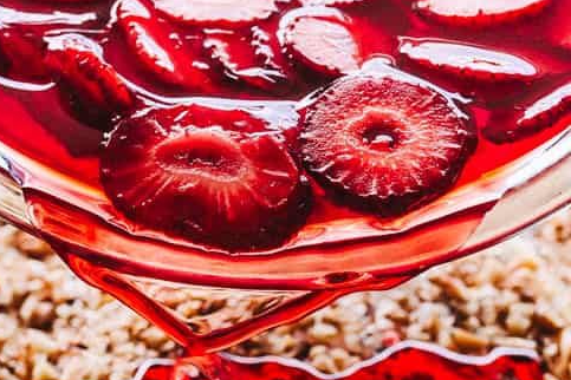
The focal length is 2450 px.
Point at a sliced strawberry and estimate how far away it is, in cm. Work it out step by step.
Pixel: (205, 177)
Edge pixels: (105, 149), (304, 205)
Span in the image = sqrt((304 - 105)^2 + (205 - 149)^2) = 207 px
Physical span: about 3.2 cm
Distance = focal length * physical span / span in the image = 2450 * 3.2 / 207 = 37.9 cm
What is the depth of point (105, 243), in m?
0.38
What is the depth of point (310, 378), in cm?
45.7
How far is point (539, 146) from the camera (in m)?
0.39
